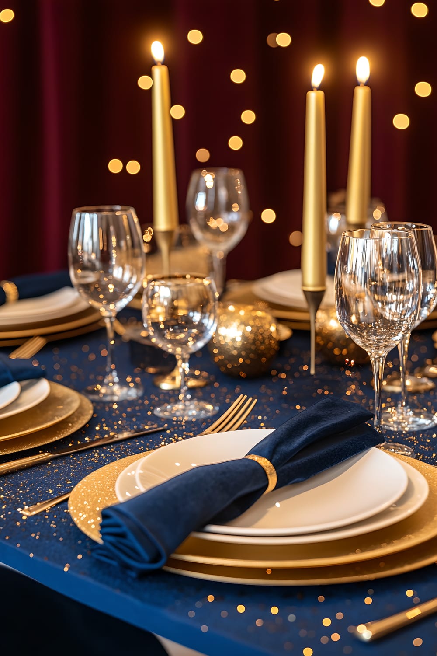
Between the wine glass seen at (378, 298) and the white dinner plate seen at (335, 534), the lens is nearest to the white dinner plate.
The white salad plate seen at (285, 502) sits 35.3 in from the camera.
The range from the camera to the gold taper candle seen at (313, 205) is 49.2 in.
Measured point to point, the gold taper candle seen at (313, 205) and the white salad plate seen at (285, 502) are 17.6 in apart.
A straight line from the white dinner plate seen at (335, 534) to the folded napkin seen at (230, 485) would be 3.6 in long.
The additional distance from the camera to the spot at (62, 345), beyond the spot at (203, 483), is 25.1 in.
